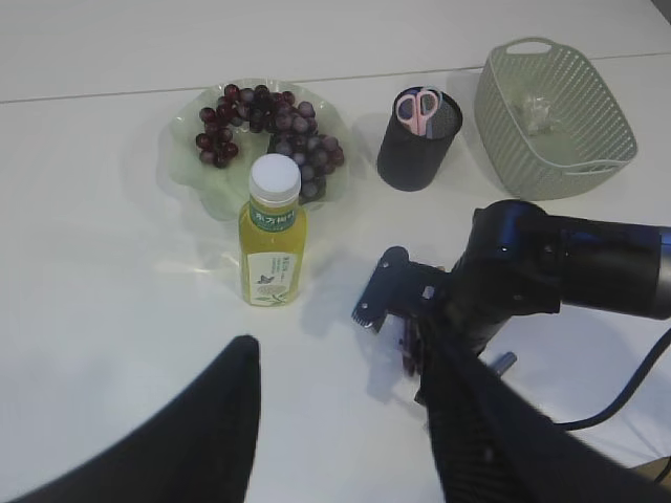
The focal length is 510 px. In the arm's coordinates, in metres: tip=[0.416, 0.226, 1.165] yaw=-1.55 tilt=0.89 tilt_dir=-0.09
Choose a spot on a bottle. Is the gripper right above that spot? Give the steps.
Bottle: pixel (274, 236)
Going straight down, the gripper lands at: (275, 489)
Error right in the picture ≈ -0.019 m
Error up in the picture ≈ 0.183 m
Picture right, in the arm's axes = (cos(yaw), sin(yaw)) = (cos(-1.55), sin(-1.55)) = (0.021, -1.000)
Picture up, in the arm's axes = (-sin(yaw), cos(yaw)) = (1.000, 0.021)
Move = error right * picture right + error up * picture up = -0.019 * (0.021, -1.000) + 0.183 * (1.000, 0.021) = (0.183, 0.023) m
Target = tip + move = (0.416, 0.226) + (0.183, 0.023) = (0.599, 0.249) m
Length of the move = sqrt(0.183^2 + 0.023^2) = 0.184 m
Lined up (within 0.02 m)? 0.184 >= 0.02, so no
